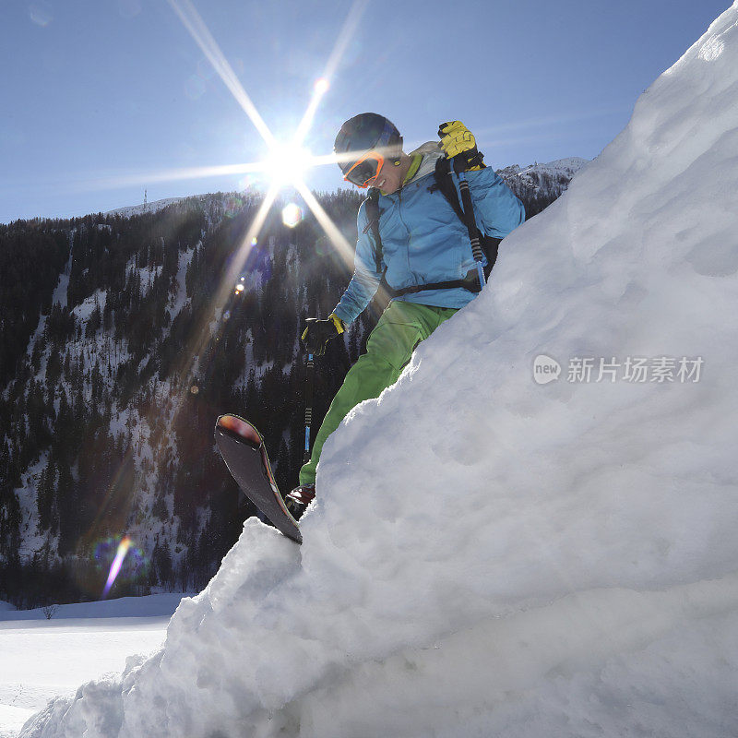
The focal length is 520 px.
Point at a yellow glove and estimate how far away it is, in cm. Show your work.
Position in the image: (460, 145)
Edge pixels: (443, 123), (478, 169)
Apparent size = √((478 − 443)² + (169 − 123)²) = 58 px
True size ≈ 20.0 cm
Distance = focal length × true size ÷ apparent size = 520 × 20.0 ÷ 58 = 179.3 cm
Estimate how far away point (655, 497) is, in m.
0.808
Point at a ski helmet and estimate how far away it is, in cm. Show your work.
Position in the image: (365, 147)
Edge pixels: (346, 179), (383, 115)
Apparent size = √((383 − 346)² + (179 − 115)²) = 74 px
True size ≈ 26.7 cm
Distance = focal length × true size ÷ apparent size = 520 × 26.7 ÷ 74 = 187.6 cm
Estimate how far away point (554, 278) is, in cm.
91.0
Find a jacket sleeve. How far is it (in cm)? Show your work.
Position in the image: (360, 275)
Edge pixels: (351, 321), (363, 204)
Apparent size = √((363 − 351)² + (321 − 204)²) = 118 px
True size ≈ 46.6 cm
Distance = focal length × true size ÷ apparent size = 520 × 46.6 ÷ 118 = 205.4 cm
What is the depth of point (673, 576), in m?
0.801
